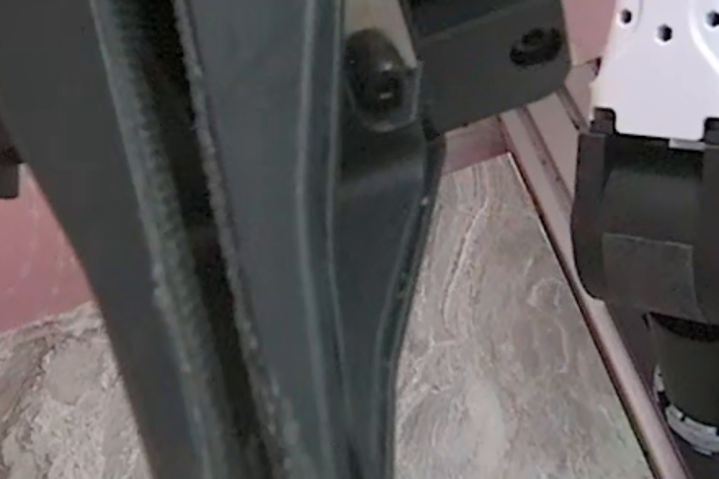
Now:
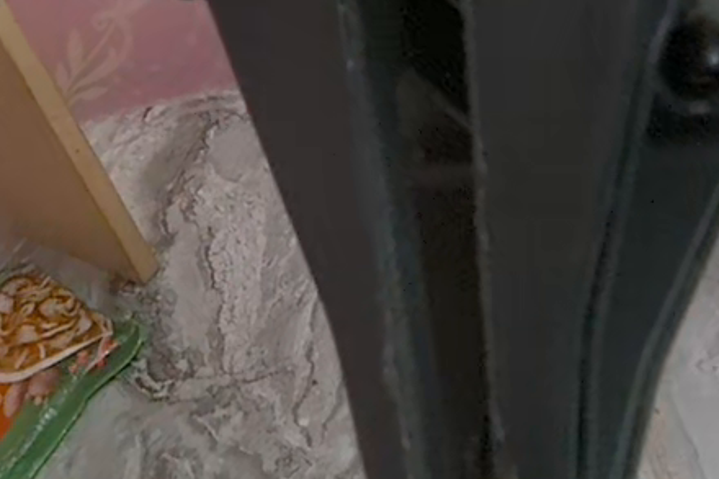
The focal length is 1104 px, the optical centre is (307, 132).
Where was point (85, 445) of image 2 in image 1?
out of view
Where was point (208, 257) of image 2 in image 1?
out of view
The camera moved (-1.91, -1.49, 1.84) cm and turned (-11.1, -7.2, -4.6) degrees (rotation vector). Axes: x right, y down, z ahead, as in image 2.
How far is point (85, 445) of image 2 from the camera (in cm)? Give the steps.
Match in image 1: out of view, so can't triangulate
Depth by eye ≈ 56.8 cm
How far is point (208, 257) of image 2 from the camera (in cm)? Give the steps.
Match in image 1: out of view, so can't triangulate
Depth by eye ≈ 64.1 cm
